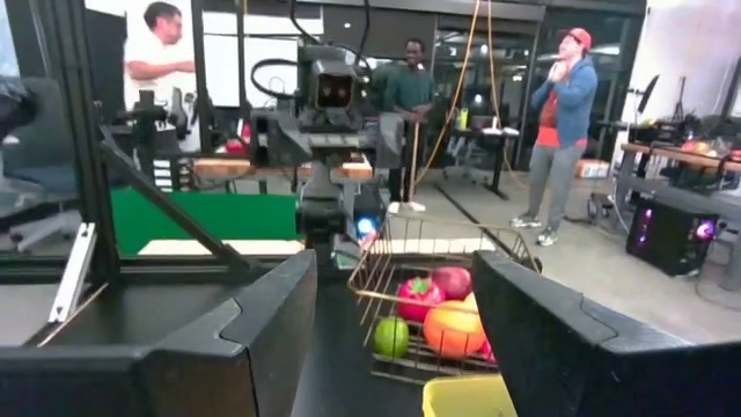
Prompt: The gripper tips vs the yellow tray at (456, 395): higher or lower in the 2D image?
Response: higher

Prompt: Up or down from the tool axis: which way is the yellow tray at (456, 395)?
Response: down

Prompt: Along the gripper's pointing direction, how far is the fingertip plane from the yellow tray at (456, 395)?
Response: approximately 18.0 centimetres

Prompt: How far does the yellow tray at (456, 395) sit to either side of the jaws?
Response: 7.3 centimetres right

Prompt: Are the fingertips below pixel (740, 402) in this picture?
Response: no

